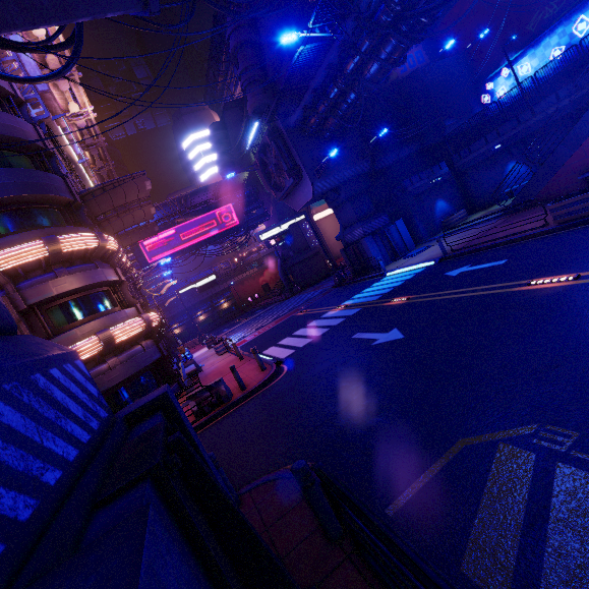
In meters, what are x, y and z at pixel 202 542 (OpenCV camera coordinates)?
(-0.64, 1.74, 2.28)

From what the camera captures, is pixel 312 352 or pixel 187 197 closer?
pixel 312 352

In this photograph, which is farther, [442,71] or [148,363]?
[442,71]

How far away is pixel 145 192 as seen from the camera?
885 inches

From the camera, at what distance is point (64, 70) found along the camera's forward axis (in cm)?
927

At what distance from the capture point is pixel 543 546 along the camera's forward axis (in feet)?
10.6

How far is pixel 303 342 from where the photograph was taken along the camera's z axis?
15.9 metres

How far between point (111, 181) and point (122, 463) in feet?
67.2

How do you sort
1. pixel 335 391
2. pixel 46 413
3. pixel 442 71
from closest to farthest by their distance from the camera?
1. pixel 46 413
2. pixel 335 391
3. pixel 442 71

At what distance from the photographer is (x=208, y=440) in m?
9.98

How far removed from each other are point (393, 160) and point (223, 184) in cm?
1974

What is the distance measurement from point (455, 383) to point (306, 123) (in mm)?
21753

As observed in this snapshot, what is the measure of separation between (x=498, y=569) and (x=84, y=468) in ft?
12.9

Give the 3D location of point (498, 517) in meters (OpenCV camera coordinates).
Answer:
(2.27, 2.48, 3.68)

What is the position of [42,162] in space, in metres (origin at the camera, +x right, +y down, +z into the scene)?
(-13.17, -6.91, 16.71)

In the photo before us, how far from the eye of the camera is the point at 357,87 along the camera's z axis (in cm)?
1909

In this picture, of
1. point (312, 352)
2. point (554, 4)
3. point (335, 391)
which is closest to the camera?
point (335, 391)

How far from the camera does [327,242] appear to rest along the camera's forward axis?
153 feet

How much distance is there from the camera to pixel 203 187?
36.0 meters

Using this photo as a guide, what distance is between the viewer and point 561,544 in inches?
125

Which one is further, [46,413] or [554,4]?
[554,4]

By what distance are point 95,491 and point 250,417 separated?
8.19m

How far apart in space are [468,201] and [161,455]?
3237 cm
